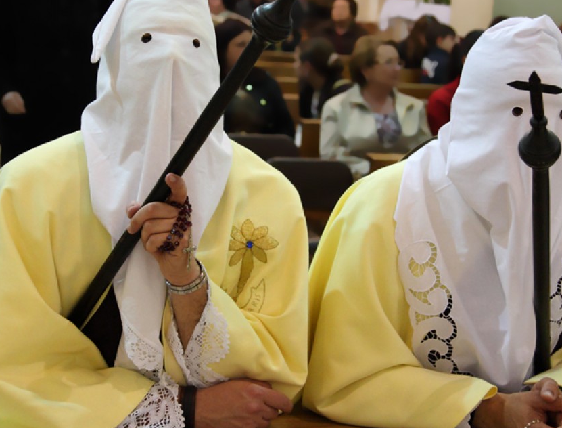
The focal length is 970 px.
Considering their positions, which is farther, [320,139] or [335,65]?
[335,65]

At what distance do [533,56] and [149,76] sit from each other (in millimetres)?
832

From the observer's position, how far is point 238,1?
361 inches

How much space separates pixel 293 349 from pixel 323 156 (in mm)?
3308

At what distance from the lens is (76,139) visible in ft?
7.26

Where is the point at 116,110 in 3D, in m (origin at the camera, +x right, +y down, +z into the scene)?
(-0.36, -0.22, 2.11)

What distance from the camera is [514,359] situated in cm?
221

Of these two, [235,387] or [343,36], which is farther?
[343,36]

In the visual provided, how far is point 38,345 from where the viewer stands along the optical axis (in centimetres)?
202

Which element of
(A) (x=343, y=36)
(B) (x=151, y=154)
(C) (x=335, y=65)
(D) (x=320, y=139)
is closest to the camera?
(B) (x=151, y=154)

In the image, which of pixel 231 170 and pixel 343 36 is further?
pixel 343 36

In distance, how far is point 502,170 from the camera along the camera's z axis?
211cm

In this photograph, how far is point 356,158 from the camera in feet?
17.1

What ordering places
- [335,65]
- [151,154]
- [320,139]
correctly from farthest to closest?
[335,65], [320,139], [151,154]

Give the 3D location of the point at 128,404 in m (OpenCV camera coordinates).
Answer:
(-0.32, 0.40, 2.01)

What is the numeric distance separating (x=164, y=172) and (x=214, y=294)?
322 millimetres

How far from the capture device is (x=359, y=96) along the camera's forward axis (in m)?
5.45

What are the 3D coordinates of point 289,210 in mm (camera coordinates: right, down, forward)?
(19, -9, 2255)

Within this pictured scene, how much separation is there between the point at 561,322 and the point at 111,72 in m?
1.23

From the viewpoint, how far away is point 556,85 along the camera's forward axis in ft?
6.84

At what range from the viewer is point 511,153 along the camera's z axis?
6.89 feet

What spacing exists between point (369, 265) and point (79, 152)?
0.71 m

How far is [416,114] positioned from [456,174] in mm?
3390
